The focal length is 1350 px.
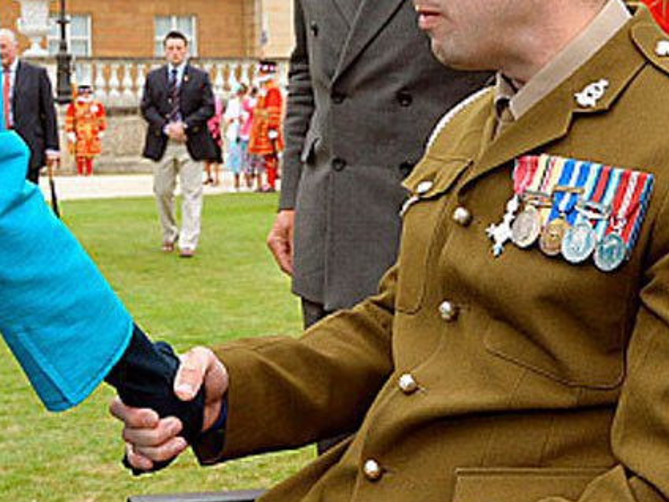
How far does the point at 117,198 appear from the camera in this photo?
19887mm

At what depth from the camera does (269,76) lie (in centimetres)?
2258

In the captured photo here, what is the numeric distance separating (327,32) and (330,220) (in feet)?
1.73

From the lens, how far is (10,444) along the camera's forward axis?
590 centimetres

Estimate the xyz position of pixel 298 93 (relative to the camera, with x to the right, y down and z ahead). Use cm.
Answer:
(-12, -51, 436)

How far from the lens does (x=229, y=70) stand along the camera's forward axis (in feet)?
105

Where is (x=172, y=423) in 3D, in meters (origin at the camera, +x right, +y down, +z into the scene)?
(-0.26, 0.27, 2.17)

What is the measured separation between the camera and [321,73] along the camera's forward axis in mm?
3754

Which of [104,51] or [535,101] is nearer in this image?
[535,101]

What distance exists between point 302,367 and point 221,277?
28.8ft

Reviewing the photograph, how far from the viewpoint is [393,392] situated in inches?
85.8

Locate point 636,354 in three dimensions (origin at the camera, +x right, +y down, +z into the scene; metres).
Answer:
(0.42, 0.14, 1.90)

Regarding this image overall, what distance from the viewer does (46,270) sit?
75.6 inches

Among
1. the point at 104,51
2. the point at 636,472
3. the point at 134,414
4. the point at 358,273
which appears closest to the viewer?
the point at 636,472

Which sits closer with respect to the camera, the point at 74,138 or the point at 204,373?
the point at 204,373

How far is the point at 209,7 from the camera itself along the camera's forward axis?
3727 cm

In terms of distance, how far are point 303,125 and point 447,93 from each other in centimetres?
97

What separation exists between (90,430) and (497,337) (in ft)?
14.4

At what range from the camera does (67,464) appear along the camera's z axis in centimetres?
559

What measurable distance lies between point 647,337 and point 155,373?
2.48 ft

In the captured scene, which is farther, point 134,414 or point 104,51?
point 104,51

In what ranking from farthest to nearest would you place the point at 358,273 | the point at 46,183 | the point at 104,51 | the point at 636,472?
the point at 104,51, the point at 46,183, the point at 358,273, the point at 636,472

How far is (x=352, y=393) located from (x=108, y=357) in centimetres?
61
